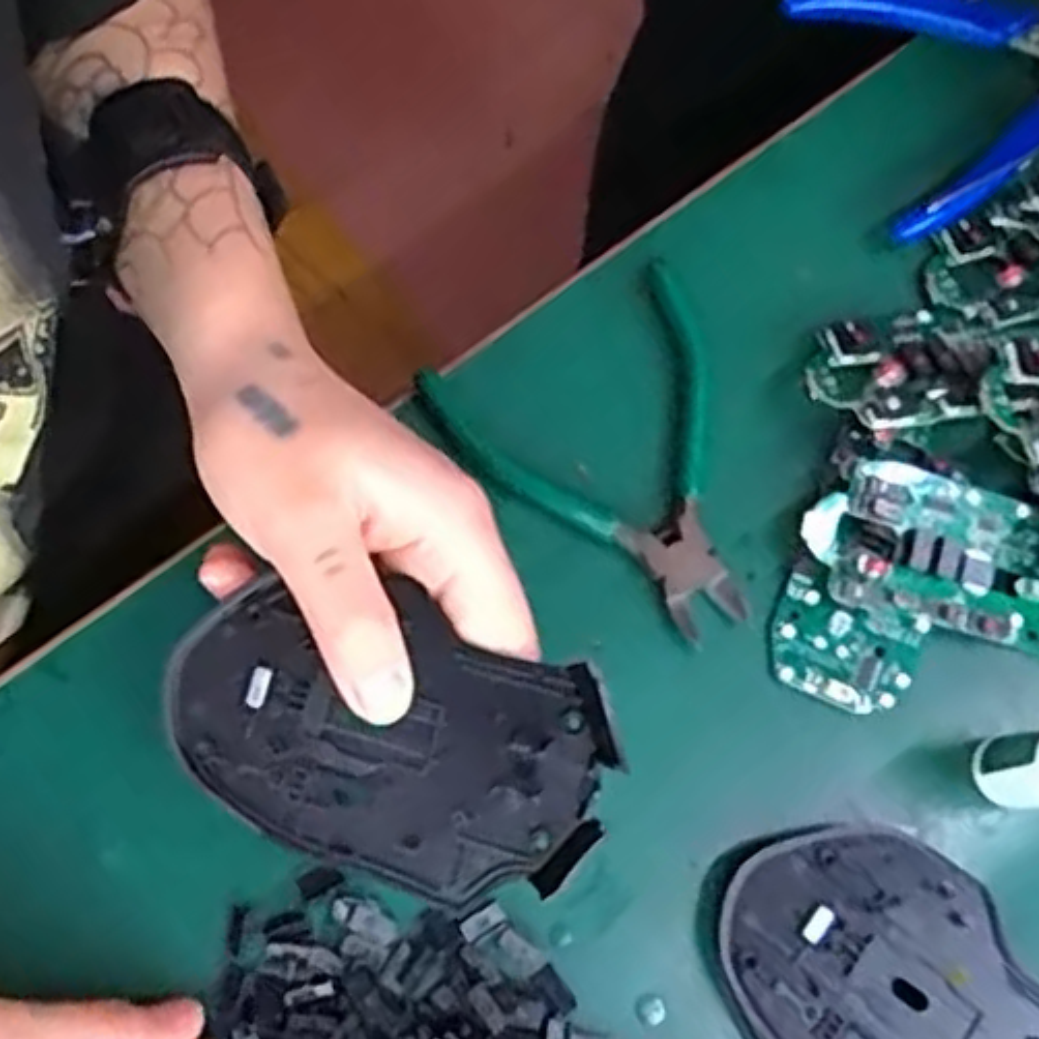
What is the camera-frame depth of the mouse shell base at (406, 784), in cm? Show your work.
Edges: (186, 635), (600, 838)
Physical size across the view ≈ 11.9 cm
Size in the image = √((600 − 186)² + (838 − 635)²) = 461 px
Focal length ≈ 1160 px
Distance from the camera = focal length × physical size ÷ size in the image = 1160 × 11.9 ÷ 461 = 29.9 cm
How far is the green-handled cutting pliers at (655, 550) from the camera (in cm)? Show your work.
Edges: (419, 373), (745, 619)
Physical size across the view ≈ 13.2 cm
Size in the image = √((745 − 419)² + (619 − 373)²) = 408 px
Distance from the camera = focal length × physical size ÷ size in the image = 1160 × 13.2 ÷ 408 = 37.5 cm
